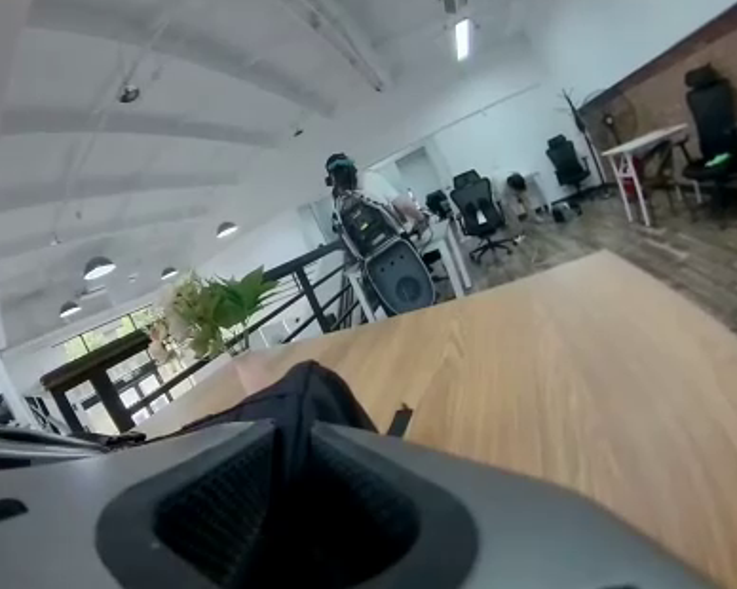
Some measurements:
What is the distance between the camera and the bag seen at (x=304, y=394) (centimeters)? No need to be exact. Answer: 13cm
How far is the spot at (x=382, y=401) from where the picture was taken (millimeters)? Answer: 430mm
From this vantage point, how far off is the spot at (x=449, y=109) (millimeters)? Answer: 4746mm
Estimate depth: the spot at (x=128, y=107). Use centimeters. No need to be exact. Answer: 232cm
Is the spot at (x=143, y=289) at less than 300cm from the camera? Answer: No
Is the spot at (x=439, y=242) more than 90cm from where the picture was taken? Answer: Yes
